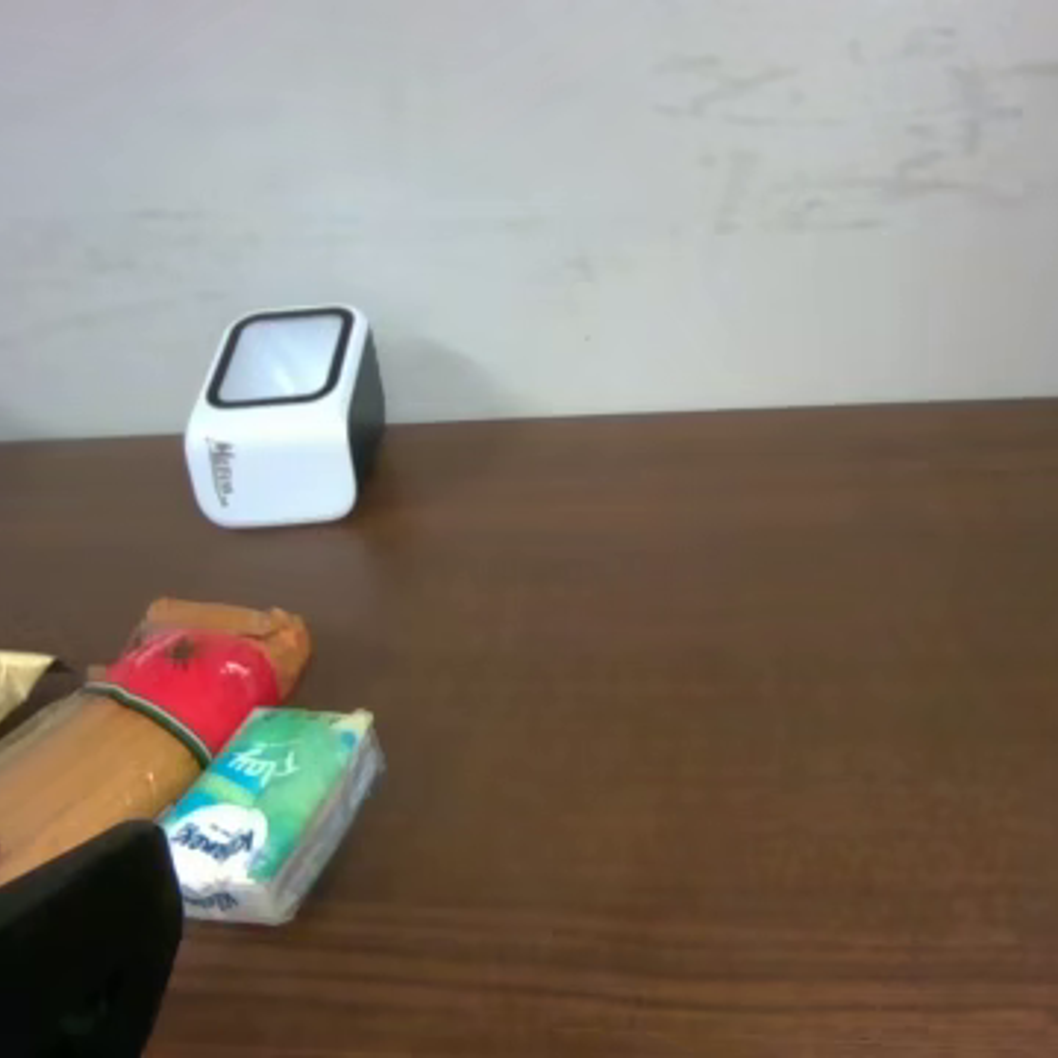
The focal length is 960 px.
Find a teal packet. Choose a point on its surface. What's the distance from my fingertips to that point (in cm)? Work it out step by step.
Where the fingertips would meet: pixel (636, 875), depth ≈ 9.5 cm
Teal packet: pixel (257, 824), depth ≈ 29.9 cm
Forward = object depth − fingertip depth = 29.9 − 9.5 = 20.4 cm
Right of the fingertips ≈ -12.0 cm
Down from the fingertips ≈ 5.9 cm
Straight-line distance = √(forward² + right² + down²) = √(20.4² + (-12.0)² + 5.9²) = 24.4 cm
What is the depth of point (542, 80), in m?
0.540
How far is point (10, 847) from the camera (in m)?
0.295
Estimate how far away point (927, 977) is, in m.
0.268
